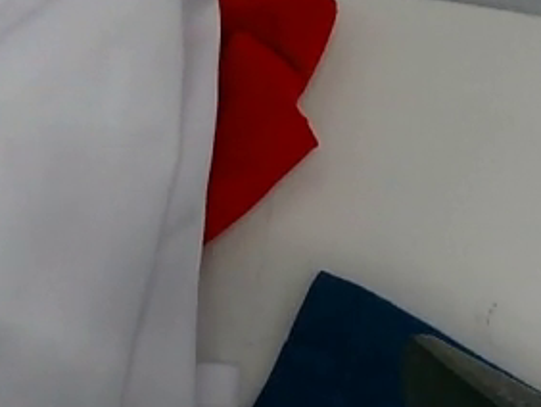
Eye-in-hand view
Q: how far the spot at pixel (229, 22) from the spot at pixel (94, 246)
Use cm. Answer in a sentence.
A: The straight-line distance between the spot at pixel (229, 22) and the spot at pixel (94, 246) is 10.7 centimetres.
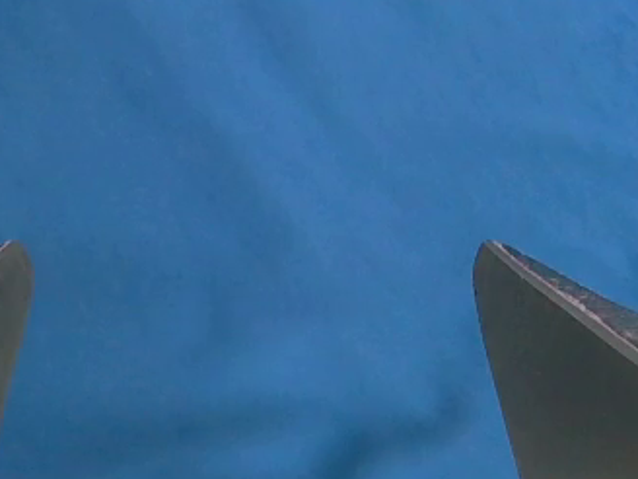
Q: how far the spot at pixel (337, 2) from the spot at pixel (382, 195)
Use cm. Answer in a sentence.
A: The straight-line distance between the spot at pixel (337, 2) and the spot at pixel (382, 195) is 7.8 centimetres.
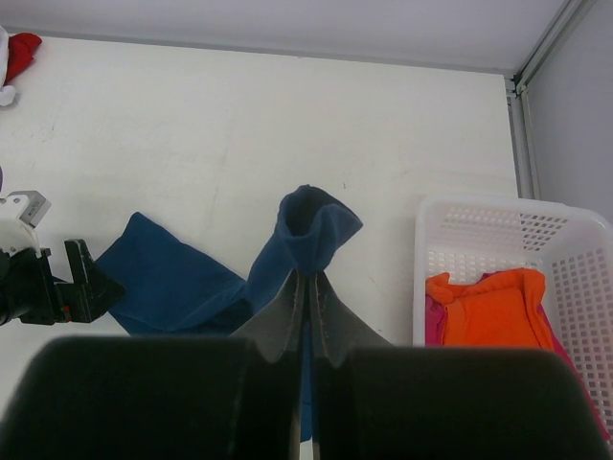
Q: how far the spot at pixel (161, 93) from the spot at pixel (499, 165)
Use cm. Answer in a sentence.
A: The straight-line distance between the spot at pixel (161, 93) and the spot at pixel (499, 165) is 64.0 centimetres.
